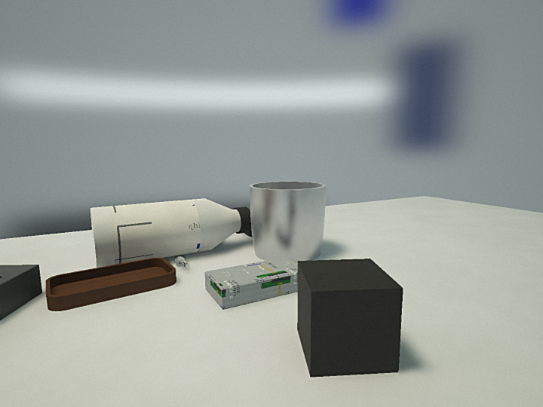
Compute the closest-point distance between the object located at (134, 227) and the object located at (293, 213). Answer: 0.3 in
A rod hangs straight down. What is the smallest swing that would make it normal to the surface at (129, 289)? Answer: 90°
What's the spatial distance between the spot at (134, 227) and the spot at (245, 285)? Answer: 5.3 in
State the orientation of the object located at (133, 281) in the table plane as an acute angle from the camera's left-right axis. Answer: 33°
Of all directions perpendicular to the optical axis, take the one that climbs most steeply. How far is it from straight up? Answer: 9°
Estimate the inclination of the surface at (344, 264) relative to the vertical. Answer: 90°
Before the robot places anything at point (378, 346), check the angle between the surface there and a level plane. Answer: 90°
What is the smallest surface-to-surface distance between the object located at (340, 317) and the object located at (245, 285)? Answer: 1.8 in
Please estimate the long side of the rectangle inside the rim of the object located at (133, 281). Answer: 3.4 in
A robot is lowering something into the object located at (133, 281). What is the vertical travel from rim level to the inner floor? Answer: 0.3 in
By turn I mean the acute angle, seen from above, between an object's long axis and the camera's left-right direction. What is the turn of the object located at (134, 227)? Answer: 29°
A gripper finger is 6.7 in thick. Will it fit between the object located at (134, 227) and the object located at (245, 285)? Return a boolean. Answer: false
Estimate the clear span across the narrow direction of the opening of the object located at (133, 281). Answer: 1.8 in
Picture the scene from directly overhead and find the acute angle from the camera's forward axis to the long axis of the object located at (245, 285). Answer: 62°
